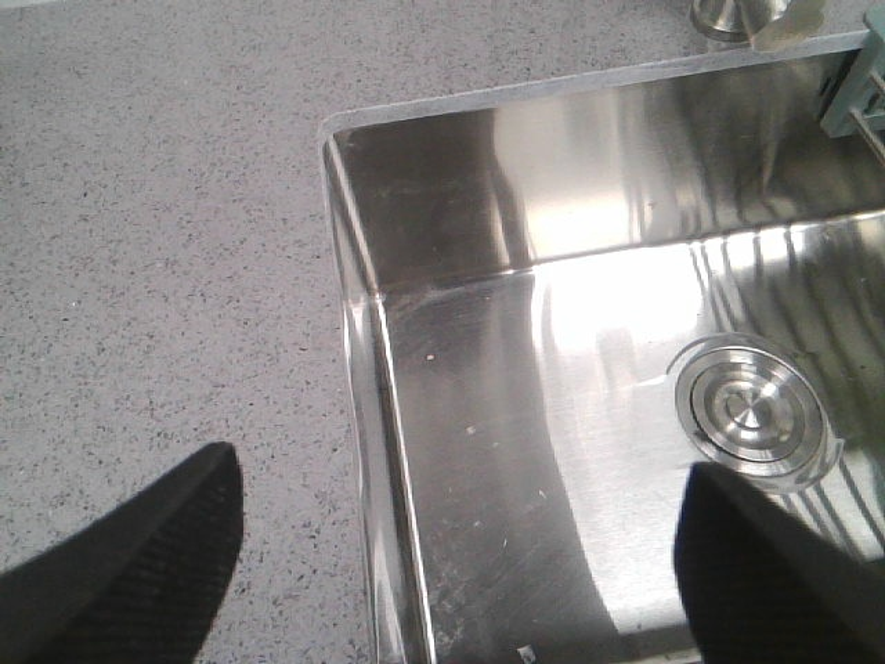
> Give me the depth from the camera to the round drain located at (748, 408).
52.5 centimetres or so.
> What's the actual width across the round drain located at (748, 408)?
Close to 10.7 centimetres.
